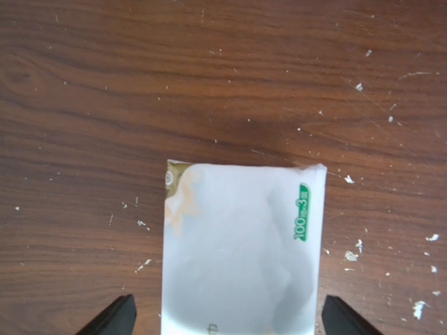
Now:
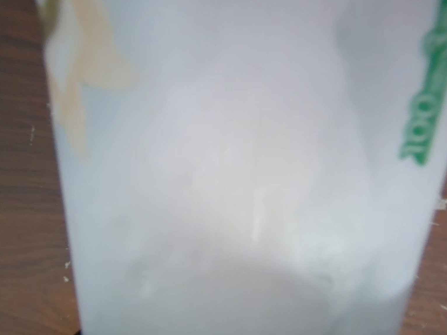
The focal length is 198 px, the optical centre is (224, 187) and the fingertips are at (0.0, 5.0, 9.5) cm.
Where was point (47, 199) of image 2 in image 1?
[114, 257]
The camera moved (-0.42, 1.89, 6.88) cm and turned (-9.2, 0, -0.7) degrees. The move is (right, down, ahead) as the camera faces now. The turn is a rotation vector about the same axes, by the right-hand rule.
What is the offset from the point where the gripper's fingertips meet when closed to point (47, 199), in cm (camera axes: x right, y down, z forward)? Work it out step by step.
Match in image 1: (114, 257)
Lens distortion: small
Without the rotation = (114, 257) rotated by (9.2, 0, 0.7) degrees = (118, 222)
Shift in x = 118 − 47 = 71 px
Pixels from centre = 118 − 224 = -106 px
Depth = (focal length × move right − pixels from centre × move ahead) ÷ shift = (198 × (-0.42) − (-106) × 6.88) ÷ 71 = (-83.16 − (-729.28)) ÷ 71 = 646.12 ÷ 71 = 9.1 cm
Right of the camera = (x − centre x) × depth ÷ focal length = (47 − 224) × 9.1 ÷ 198 = -8.1 cm
Down from the camera = (y − centre y) × depth ÷ focal length = (199 − 187) × 9.1 ÷ 198 = 0.6 cm
From the fingertips = (right, down, depth) − fingertips = (-8.1, 0.6, 9.1) − (0.0, 5.0, 9.5) = (-8.1, -4.4, -0.4) cm
Between the fingers? no
